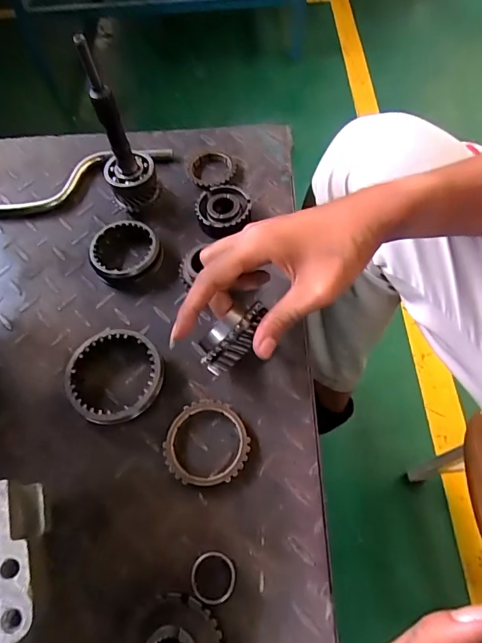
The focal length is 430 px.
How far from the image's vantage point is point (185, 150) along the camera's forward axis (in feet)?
1.71

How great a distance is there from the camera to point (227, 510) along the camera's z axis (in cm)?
32.4

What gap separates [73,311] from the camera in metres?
0.42

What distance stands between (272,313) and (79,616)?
0.24 m

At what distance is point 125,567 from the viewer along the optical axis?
301 millimetres

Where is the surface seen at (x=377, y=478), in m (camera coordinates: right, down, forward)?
(0.346, 0.399, 1.097)

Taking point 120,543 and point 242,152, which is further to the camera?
point 242,152

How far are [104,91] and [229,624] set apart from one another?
0.42 metres

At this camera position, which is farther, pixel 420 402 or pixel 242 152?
pixel 420 402

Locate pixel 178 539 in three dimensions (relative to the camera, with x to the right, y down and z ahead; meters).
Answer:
(-0.045, 0.158, 0.312)

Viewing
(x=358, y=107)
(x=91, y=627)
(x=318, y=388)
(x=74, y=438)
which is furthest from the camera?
(x=358, y=107)

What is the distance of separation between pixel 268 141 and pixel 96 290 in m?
0.27

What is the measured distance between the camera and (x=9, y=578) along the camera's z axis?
0.20 metres

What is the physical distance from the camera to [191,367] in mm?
382

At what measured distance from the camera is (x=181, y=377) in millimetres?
378

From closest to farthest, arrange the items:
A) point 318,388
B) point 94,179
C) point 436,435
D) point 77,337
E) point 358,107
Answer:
point 77,337, point 94,179, point 318,388, point 436,435, point 358,107

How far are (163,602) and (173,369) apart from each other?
0.17 m

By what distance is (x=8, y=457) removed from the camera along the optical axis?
0.35 metres

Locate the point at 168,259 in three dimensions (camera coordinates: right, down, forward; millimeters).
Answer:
(-74, -63, 441)

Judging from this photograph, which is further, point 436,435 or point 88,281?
point 436,435

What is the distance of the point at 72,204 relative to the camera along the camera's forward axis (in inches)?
19.36

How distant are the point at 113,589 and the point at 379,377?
0.96 metres

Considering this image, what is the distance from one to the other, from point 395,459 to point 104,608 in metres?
0.96
